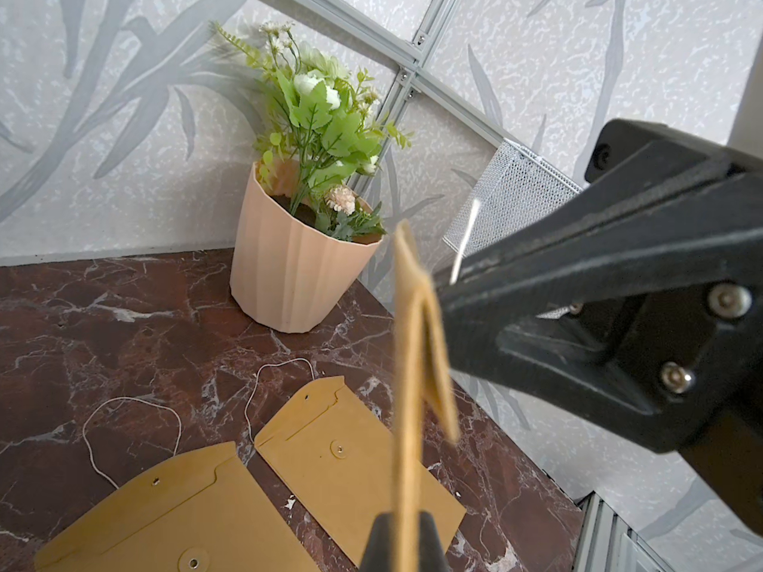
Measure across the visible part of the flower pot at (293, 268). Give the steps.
Real size: about 16.2 cm
Edges: (237, 232), (342, 294)
Size in the image = sqrt((342 - 237)^2 + (294 - 232)^2) = 122 px
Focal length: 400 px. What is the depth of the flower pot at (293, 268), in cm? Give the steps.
Distance from the camera = focal length * real size / size in the image = 400 * 16.2 / 122 = 53.1 cm
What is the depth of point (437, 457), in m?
0.59
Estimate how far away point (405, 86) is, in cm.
77.0
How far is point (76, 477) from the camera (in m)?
0.35
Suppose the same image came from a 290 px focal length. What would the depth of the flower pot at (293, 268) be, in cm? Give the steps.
Distance from the camera = focal length * real size / size in the image = 290 * 16.2 / 122 = 38.5 cm
